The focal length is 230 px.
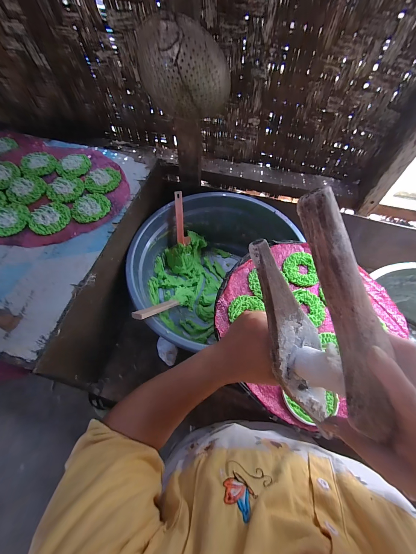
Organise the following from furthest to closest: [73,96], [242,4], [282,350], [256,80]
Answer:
1. [73,96]
2. [256,80]
3. [242,4]
4. [282,350]

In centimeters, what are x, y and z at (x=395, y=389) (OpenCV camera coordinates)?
(12.5, 7.5, 15.0)

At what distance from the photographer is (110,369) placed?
0.56m

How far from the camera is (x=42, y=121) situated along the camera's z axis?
76.9 cm

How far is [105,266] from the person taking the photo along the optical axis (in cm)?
44.9

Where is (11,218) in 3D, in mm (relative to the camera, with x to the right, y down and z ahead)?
(-400, -119, 462)

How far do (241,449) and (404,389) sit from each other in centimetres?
19.5

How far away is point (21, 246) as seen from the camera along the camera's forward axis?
17.43 inches

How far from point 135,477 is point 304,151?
0.79 m

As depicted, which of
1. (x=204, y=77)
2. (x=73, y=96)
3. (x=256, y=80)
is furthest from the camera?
(x=73, y=96)

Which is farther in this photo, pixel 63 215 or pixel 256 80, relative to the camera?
pixel 256 80

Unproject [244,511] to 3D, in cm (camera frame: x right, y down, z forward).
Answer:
(3.2, 20.6, 19.9)

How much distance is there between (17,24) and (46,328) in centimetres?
75.5

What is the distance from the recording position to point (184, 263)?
666mm

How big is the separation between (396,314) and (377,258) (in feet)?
0.91

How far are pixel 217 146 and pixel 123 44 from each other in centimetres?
32.4

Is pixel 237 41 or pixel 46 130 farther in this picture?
pixel 46 130

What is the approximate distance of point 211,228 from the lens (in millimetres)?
693

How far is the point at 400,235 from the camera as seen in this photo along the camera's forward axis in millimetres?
601

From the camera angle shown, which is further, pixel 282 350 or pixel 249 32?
pixel 249 32

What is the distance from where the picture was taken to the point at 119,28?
514mm

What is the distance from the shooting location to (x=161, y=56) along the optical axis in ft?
1.27

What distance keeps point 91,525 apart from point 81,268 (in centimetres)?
34.6
